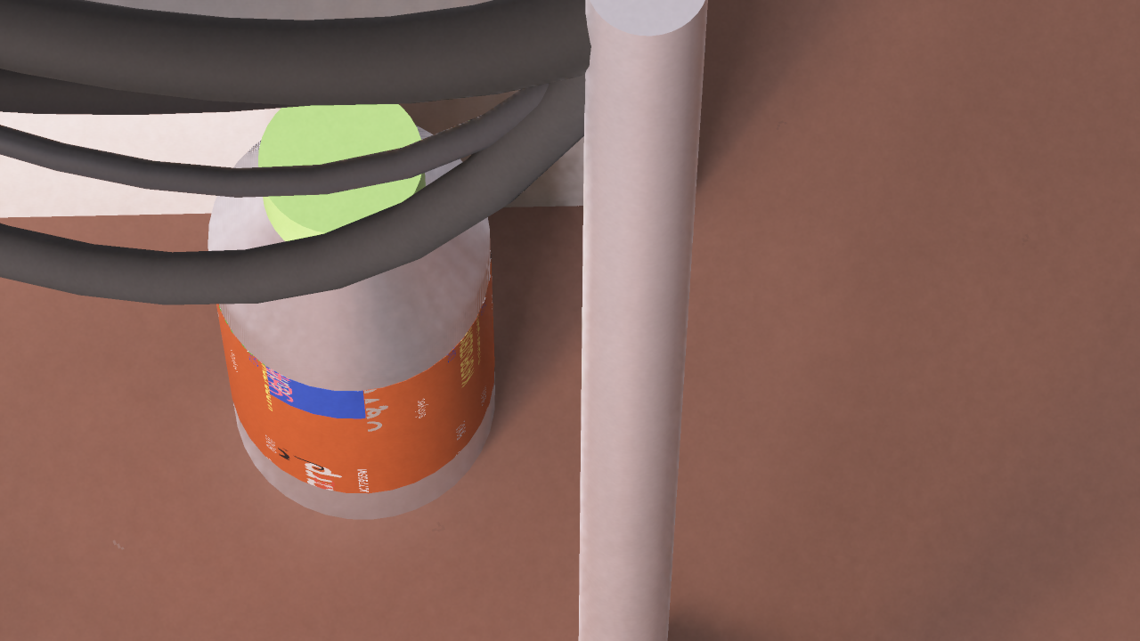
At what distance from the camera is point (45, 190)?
973 mm

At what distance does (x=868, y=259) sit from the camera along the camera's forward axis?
3.220 feet

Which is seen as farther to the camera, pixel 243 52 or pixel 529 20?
pixel 243 52

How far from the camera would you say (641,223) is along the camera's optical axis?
22.06 inches

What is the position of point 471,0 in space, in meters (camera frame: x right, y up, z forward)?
(-0.021, 0.067, 1.001)

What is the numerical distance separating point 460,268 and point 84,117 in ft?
0.323

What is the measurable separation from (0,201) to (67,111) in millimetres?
357

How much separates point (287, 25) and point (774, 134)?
419 millimetres

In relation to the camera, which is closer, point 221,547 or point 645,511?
point 645,511

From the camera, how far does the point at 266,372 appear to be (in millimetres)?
900

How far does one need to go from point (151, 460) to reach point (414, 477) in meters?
0.058

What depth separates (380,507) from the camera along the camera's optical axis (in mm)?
954

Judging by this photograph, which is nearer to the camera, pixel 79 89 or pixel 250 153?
pixel 79 89

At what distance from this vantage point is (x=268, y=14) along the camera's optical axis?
100.0 centimetres

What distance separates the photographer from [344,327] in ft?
2.886

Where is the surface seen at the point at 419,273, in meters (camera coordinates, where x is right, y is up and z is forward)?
(-0.028, 0.009, 0.879)

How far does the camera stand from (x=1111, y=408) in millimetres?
969
